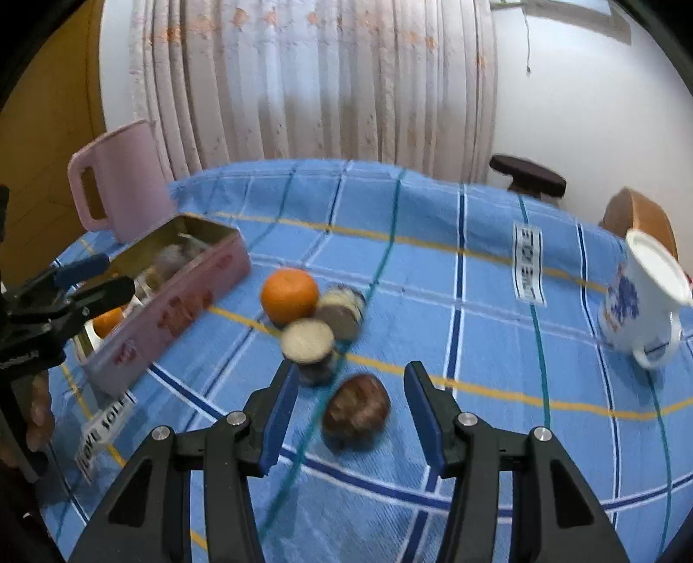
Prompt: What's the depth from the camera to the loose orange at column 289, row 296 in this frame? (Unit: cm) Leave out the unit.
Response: 19.1

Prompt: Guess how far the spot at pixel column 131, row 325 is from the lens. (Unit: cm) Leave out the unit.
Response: 15.3

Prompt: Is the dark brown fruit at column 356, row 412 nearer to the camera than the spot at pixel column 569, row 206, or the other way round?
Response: dark brown fruit at column 356, row 412

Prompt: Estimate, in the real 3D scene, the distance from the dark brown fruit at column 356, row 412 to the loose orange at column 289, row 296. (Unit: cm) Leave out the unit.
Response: 9.9

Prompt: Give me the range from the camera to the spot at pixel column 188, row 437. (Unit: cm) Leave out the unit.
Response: 6.6

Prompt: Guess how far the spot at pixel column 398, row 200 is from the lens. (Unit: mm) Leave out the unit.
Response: 287

